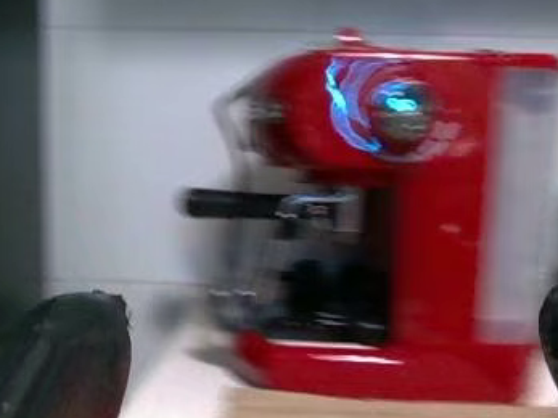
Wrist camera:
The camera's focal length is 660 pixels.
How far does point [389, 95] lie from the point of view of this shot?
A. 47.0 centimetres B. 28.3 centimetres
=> A.
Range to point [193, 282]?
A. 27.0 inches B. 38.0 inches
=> A.
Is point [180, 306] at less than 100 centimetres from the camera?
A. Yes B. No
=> A.
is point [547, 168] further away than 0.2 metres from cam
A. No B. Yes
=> B.
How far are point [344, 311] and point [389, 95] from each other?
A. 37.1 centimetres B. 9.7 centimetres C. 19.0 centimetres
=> C.
